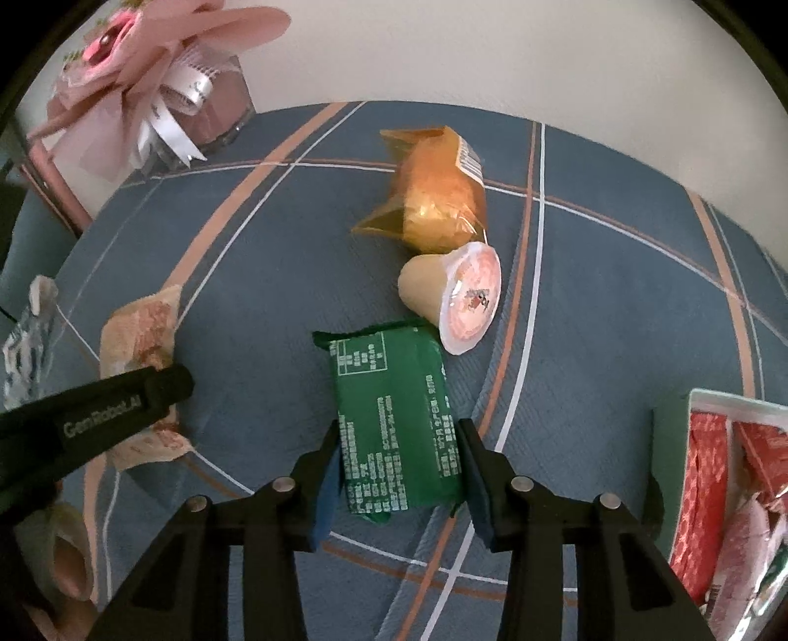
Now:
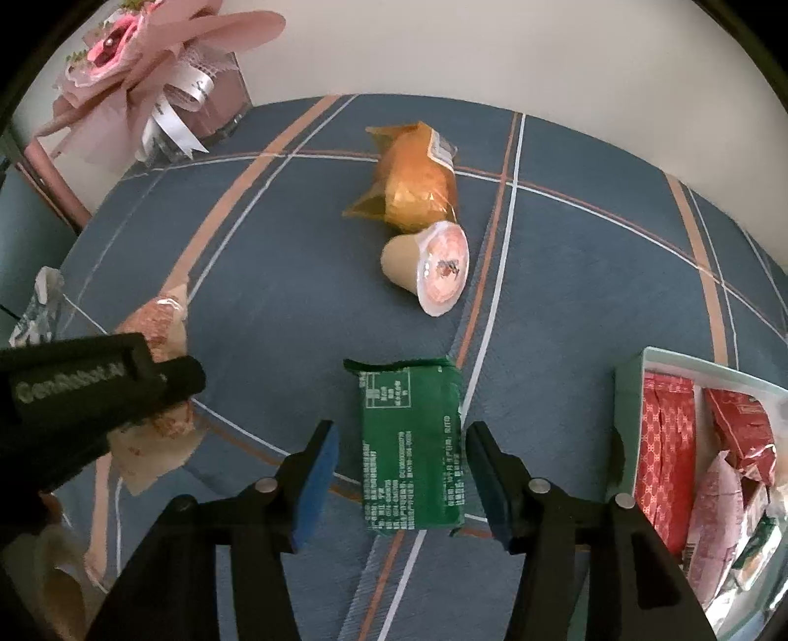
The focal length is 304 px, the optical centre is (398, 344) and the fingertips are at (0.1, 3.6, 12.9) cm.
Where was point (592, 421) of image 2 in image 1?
[629, 468]
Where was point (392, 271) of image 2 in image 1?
[408, 296]
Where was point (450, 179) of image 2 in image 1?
[480, 194]
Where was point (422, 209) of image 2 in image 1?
[448, 228]
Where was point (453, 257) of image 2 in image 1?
[484, 286]
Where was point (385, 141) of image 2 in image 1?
[403, 148]
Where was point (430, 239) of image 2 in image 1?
[459, 263]
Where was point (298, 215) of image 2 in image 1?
[301, 230]
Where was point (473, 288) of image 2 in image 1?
[503, 321]
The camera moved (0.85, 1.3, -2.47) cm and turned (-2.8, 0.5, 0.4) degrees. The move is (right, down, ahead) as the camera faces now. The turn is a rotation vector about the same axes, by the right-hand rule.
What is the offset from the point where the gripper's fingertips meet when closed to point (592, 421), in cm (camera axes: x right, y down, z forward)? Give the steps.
In image 1: (629, 468)
Lens distortion: too large to triangulate
Depth ≈ 14.2 cm
Right of the camera ≈ 10.9 cm
Down from the camera ≈ 4.3 cm
From the fingertips = (right, down, depth) - fingertips = (10.9, 4.3, 14.2) - (0.1, 3.6, 12.9) = (10.8, 0.7, 1.3) cm
Between the fingers? no
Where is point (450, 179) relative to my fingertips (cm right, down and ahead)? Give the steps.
In image 1: (480, 194)
Lens distortion: too large to triangulate
Depth ≈ 16.7 cm
Right of the camera ≈ 3.2 cm
Down from the camera ≈ -10.3 cm
From the fingertips = (right, down, depth) - fingertips = (3.2, -10.3, 16.7) - (0.1, 3.6, 12.9) = (3.1, -13.9, 3.8) cm
Between the fingers? no
